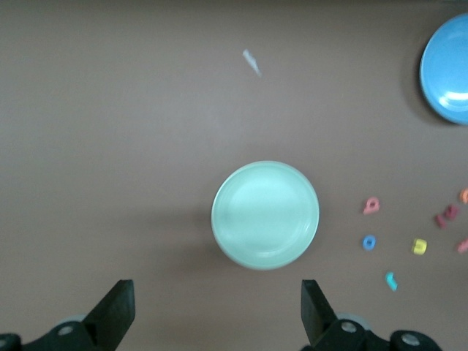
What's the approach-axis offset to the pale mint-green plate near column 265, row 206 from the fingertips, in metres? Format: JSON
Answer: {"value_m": 0.373}
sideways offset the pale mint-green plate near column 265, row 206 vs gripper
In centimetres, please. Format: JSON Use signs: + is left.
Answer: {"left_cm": -6.5}
